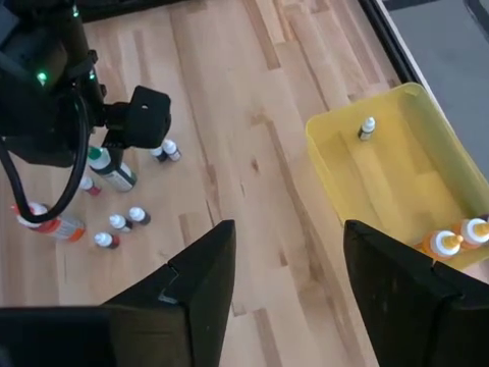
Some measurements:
### Hand placement for shoving the white cap at <137, 213> toward the gripper: right or left side of it, from the camera's view?
A) left
B) right
A)

### Is a small leftward camera yaw a good way to centre the tray at <405, 184>?
A) yes
B) no
B)

### Should a rope on the white cap at <137, 213> be pulled leftwards to centre it in the frame?
A) yes
B) no
B)

